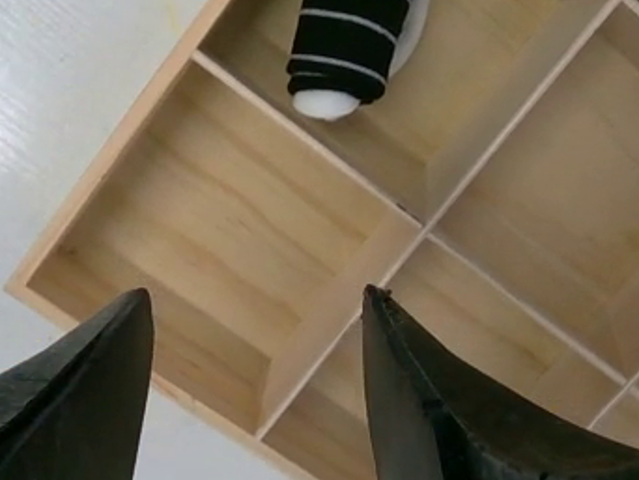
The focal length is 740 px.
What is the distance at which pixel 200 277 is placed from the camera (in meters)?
0.32

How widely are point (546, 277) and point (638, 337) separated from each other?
0.147 feet

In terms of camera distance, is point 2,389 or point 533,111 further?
point 533,111

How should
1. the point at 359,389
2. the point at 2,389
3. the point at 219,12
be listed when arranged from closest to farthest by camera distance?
the point at 2,389 → the point at 219,12 → the point at 359,389

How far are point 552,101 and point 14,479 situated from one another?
0.938ft

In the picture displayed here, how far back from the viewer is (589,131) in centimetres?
32.1

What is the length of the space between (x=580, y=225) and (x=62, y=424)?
28.5cm

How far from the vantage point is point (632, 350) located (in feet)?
1.03

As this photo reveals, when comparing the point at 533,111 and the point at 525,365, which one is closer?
the point at 533,111

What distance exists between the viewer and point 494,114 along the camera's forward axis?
11.42 inches

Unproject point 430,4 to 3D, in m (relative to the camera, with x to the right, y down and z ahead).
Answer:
(0.045, -0.097, 0.300)

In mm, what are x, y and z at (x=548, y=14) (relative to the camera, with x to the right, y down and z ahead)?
(94, -93, 304)

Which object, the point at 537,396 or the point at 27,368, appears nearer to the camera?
the point at 27,368

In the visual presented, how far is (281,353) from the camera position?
12.98 inches

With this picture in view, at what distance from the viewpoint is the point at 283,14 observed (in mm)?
295

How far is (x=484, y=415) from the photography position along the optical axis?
8.6 centimetres

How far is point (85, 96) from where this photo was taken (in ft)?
0.98

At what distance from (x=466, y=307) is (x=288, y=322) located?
0.265 ft

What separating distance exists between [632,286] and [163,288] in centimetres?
21.0

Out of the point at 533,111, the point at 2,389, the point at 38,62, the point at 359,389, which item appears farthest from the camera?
the point at 359,389

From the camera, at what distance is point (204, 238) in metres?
0.32

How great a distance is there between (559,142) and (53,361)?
0.870 ft

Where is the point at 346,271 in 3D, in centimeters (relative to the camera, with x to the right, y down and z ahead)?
(1.1, 1.3, 32.1)
